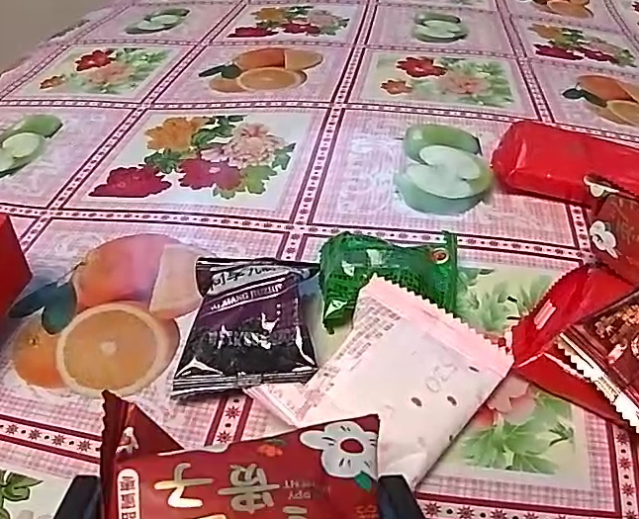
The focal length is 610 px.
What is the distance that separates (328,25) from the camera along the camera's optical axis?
469 millimetres

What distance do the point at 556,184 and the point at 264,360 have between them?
0.16 m

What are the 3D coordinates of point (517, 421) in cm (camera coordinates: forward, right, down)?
(17.1, 6.0, 4.7)

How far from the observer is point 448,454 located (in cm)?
16.2

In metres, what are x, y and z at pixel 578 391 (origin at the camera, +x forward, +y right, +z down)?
(0.172, 0.080, 0.038)

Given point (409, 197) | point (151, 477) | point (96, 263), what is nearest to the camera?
point (151, 477)

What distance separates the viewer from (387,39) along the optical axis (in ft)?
1.46

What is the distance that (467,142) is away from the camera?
30.3cm

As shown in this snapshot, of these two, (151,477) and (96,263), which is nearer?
(151,477)

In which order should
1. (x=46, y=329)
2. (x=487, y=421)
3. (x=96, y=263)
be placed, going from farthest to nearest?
(x=96, y=263) → (x=46, y=329) → (x=487, y=421)

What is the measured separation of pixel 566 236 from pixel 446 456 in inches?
4.82

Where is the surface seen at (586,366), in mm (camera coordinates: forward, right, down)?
(166, 80, 29)

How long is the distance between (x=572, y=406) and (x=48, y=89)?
374mm

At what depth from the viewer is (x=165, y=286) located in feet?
0.73

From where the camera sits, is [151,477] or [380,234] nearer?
[151,477]

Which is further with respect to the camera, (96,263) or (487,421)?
(96,263)

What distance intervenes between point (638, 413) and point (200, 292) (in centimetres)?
14.6

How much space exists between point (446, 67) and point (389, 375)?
0.29 m

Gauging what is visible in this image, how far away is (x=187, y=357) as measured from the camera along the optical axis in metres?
0.18

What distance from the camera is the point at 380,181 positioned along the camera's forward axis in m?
0.28

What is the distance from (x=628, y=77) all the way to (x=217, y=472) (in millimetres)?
425

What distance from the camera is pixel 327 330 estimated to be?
0.20m

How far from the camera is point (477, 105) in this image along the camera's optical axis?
13.42 inches
